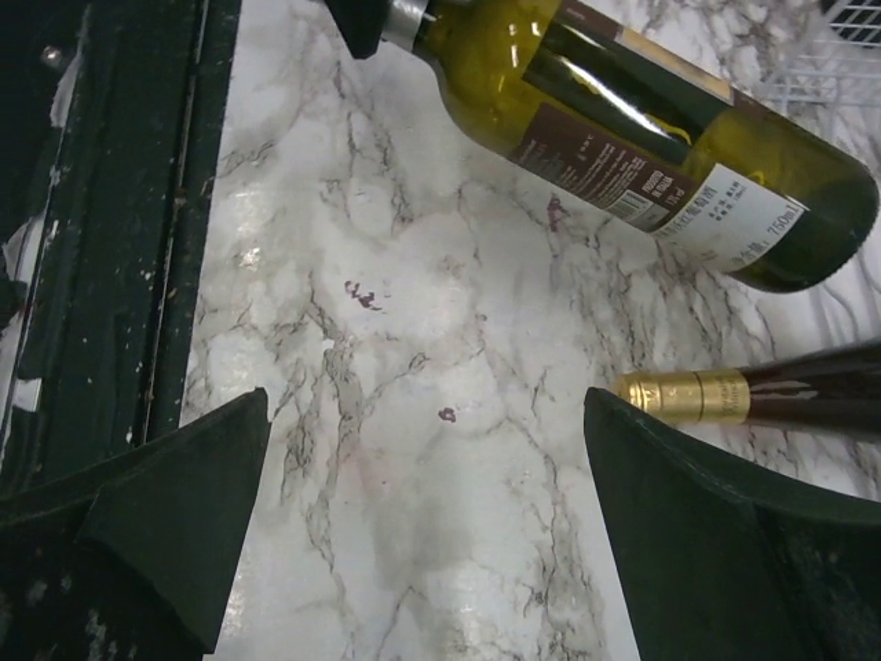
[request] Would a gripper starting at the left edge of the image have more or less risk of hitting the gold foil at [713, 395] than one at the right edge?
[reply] less
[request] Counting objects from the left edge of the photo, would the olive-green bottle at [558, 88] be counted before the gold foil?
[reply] yes
